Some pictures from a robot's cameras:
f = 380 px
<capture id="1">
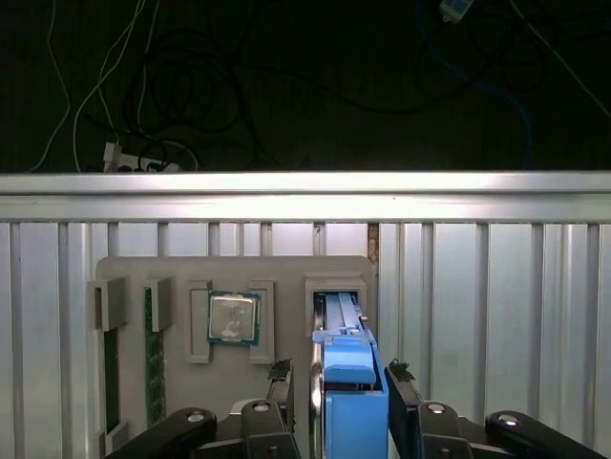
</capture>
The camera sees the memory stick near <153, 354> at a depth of twenty-seven centimetres.
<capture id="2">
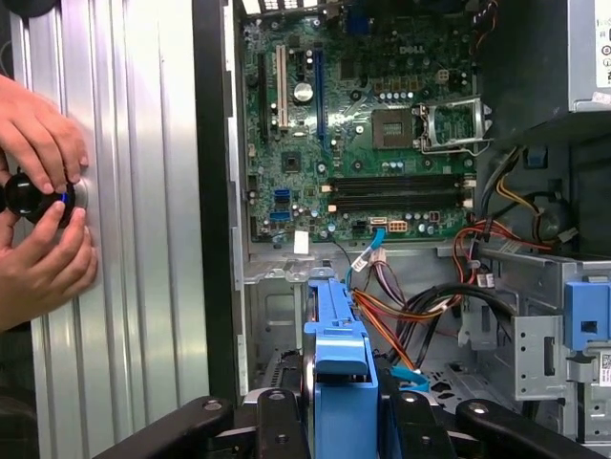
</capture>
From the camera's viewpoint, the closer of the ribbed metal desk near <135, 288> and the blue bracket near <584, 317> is the blue bracket.
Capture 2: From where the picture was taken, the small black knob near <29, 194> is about forty centimetres away.
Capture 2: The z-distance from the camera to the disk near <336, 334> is fourteen centimetres.
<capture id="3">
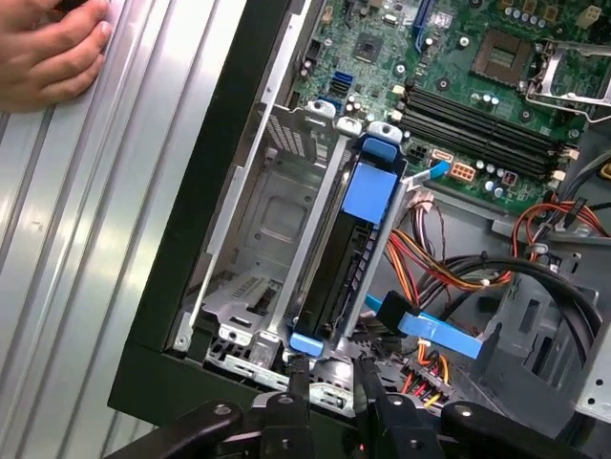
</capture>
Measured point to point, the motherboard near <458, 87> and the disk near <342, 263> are twenty-two centimetres apart.
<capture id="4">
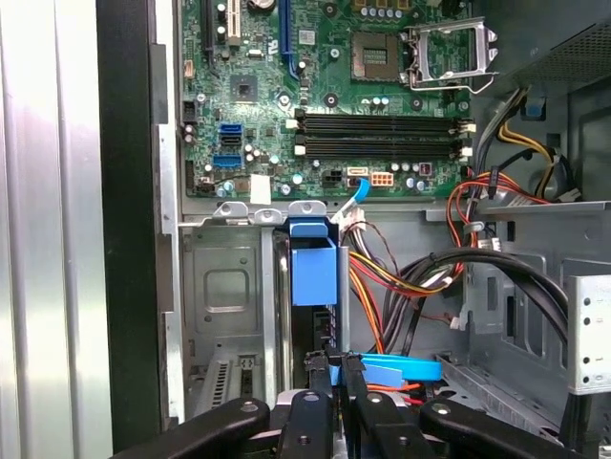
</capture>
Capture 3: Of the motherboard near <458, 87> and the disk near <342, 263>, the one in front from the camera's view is the disk.
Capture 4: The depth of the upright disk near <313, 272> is seventeen centimetres.
